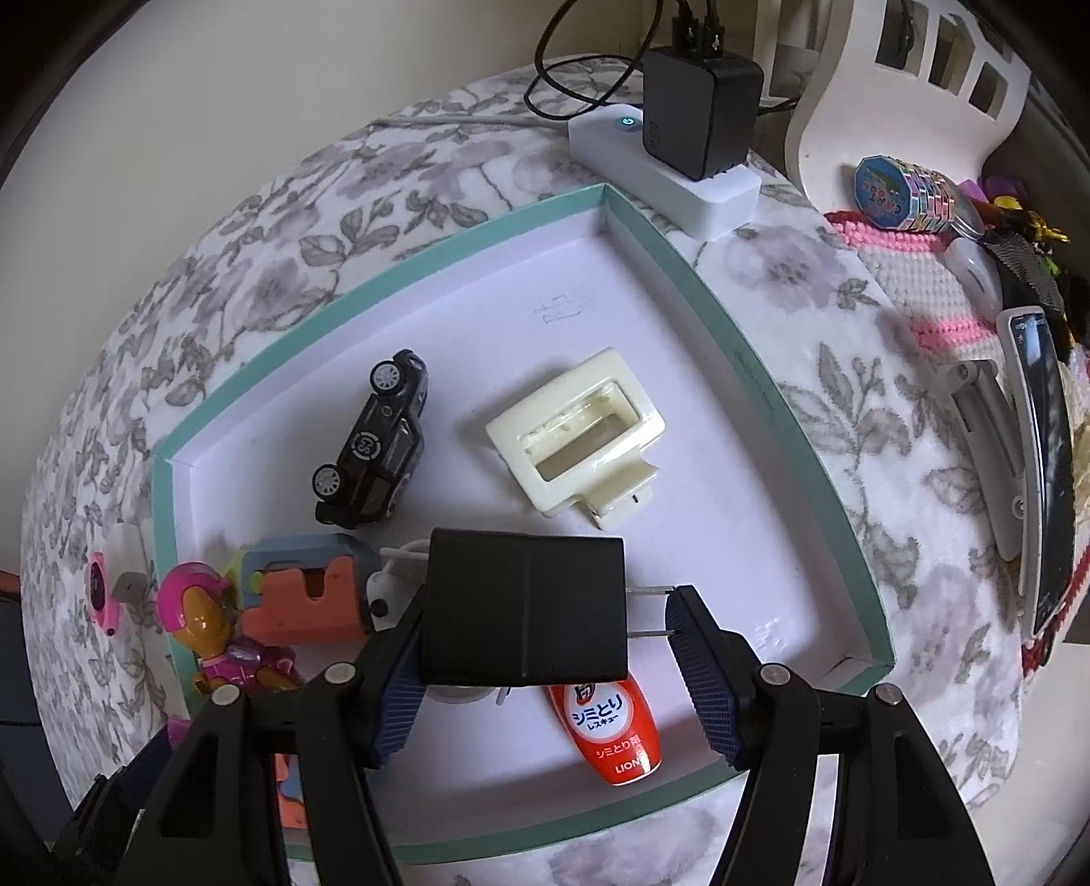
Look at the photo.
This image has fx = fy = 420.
> the black plug adapter how wide
Answer in a sentence.
I'd estimate 2.0 inches.
> Which has the larger depth value, the white power strip or the black plug adapter? Answer in a sentence.
The white power strip, it's more distant.
> Tell me the distance from the camera to the red tube. Tell me briefly.
Roughly 4.5 inches from the viewpoint.
